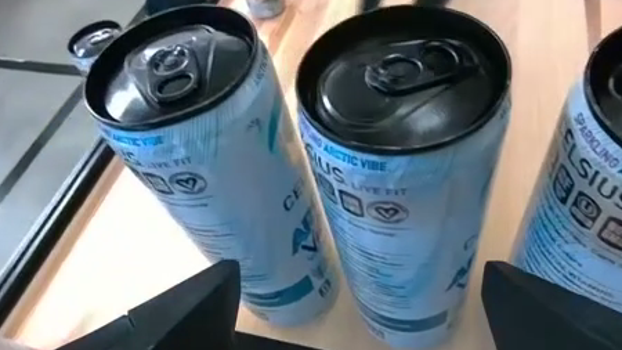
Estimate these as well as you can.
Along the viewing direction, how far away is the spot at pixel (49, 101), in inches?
84.4

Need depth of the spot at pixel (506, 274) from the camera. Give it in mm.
93

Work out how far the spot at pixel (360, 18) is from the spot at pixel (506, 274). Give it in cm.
7.9

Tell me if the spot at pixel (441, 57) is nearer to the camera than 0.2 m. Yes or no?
Yes.

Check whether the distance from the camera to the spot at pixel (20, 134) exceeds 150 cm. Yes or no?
Yes.

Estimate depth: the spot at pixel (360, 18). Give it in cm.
12.8

